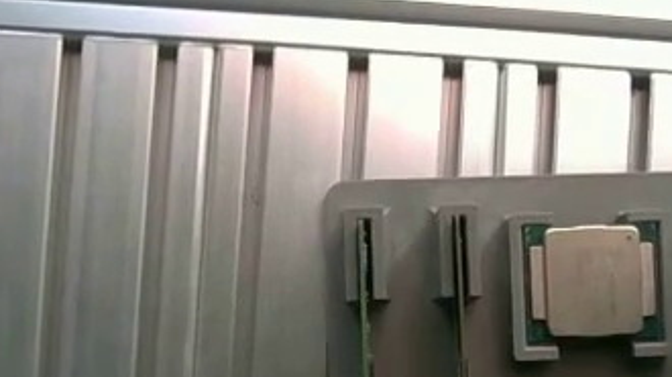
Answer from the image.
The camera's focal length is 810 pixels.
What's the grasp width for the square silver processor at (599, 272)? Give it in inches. 1.7 in
